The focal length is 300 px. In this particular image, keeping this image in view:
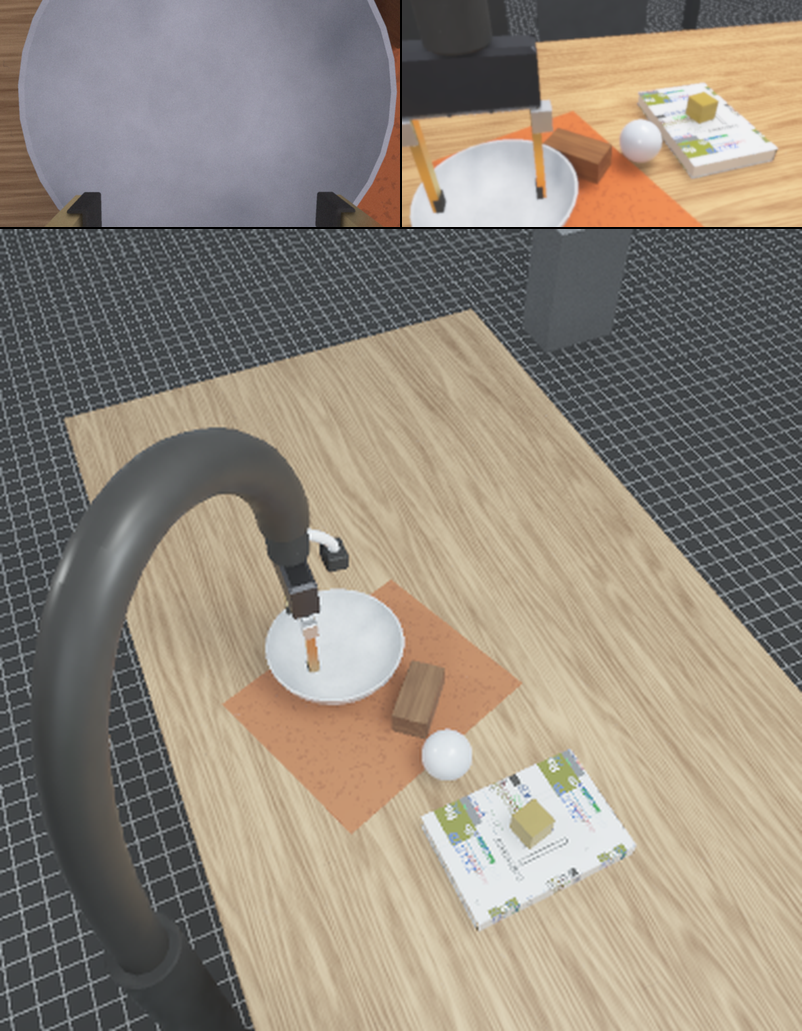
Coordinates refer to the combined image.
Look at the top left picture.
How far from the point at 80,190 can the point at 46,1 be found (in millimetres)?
103

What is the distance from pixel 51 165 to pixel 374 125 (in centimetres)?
17.9

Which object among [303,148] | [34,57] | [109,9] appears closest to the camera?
[34,57]

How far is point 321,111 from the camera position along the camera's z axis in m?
0.193

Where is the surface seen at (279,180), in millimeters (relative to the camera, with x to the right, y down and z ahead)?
(53, 45, 199)

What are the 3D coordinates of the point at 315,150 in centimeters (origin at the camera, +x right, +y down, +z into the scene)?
(7.5, 2.4, 19.3)

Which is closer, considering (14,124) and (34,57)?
(34,57)

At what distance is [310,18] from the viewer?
181 mm

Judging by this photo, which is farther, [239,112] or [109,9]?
[239,112]

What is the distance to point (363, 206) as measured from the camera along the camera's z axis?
223 millimetres

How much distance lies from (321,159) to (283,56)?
71 millimetres

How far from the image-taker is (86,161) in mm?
183

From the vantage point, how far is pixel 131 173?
0.198 meters

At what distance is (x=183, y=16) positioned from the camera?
0.196m

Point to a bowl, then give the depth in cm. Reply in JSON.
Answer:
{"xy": [207, 106], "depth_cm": 20.7}

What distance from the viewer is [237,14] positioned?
0.195 m

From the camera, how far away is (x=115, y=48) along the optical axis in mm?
191

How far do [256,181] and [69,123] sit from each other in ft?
0.412
